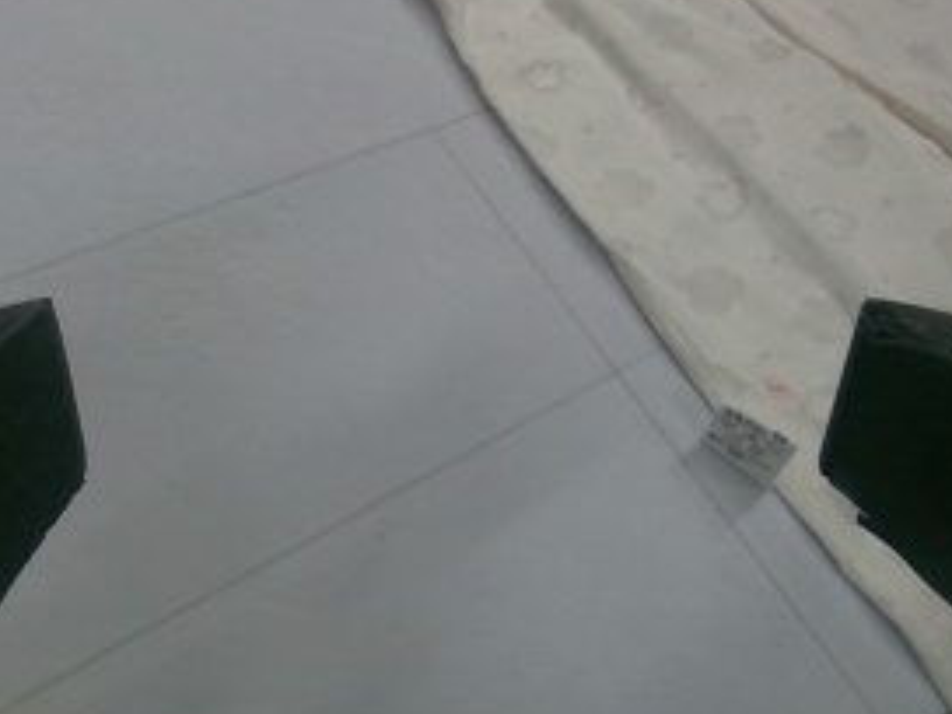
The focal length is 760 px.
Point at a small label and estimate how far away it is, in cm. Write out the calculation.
Location: (747, 446)
Edge pixels: (714, 421), (783, 468)
Apparent size = √((783 − 714)² + (468 − 421)²) = 83 px
Physical size ≈ 1.9 cm
Distance = focal length × physical size ÷ apparent size = 760 × 1.9 ÷ 83 = 17.4 cm
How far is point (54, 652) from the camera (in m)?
0.151
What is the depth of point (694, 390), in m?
0.202
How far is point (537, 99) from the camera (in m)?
0.236
